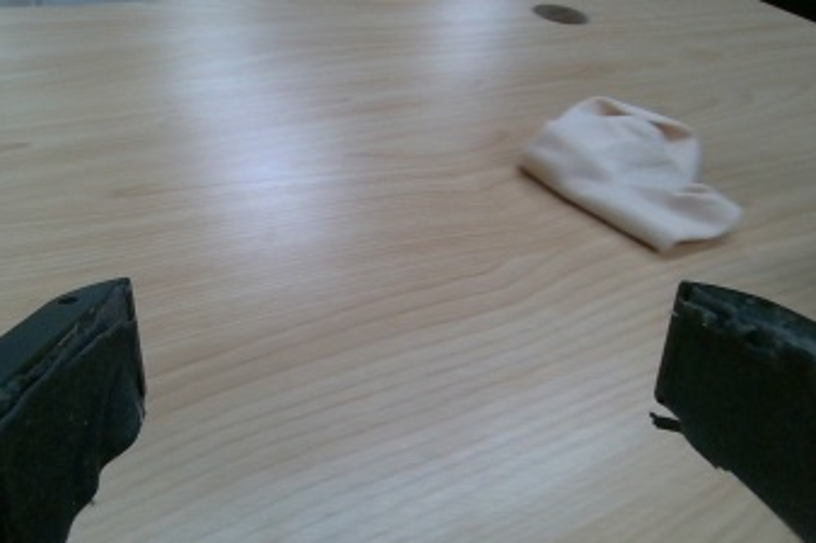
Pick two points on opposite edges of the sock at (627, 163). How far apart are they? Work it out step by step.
Actual size ≈ 9.6 cm
Edge pixels: (553, 120), (734, 226)
Size in the image = √((734 - 553)² + (226 - 120)²) = 210 px
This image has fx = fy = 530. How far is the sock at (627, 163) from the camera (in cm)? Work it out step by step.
Depth = focal length × actual size / size in the image = 530 × 9.6 / 210 = 24.2 cm
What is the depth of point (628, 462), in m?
0.17
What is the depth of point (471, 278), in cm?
21.7
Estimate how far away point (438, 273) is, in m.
0.22
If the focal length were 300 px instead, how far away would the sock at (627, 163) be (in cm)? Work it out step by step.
Depth = focal length × actual size / size in the image = 300 × 9.6 / 210 = 13.7 cm
